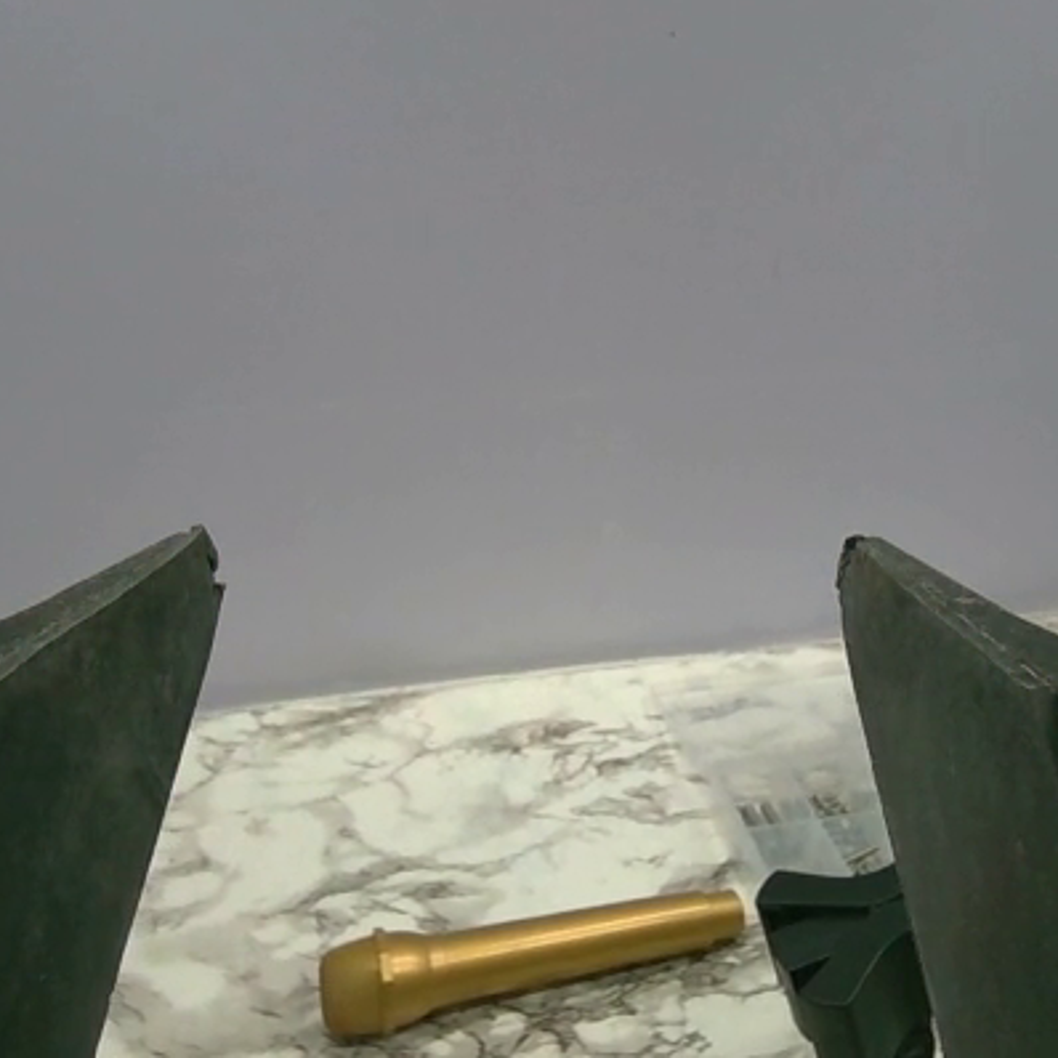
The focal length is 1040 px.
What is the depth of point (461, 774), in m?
0.73
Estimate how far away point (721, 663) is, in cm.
86.8
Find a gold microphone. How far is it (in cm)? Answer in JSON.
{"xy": [384, 979], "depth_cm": 51.6}
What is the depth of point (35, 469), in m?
0.72
